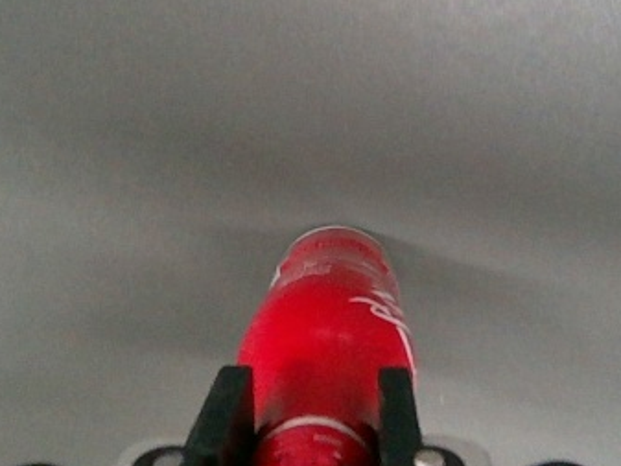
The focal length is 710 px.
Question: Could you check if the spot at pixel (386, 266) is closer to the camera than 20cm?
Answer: No.

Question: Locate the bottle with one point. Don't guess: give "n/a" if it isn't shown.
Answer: (332, 328)

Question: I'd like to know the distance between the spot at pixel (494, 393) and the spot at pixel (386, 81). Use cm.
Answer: 14.5cm.

